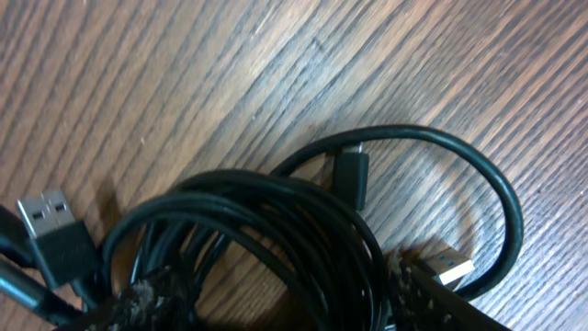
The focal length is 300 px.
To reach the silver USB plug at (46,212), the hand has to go left.
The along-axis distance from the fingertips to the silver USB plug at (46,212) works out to 6 millimeters.
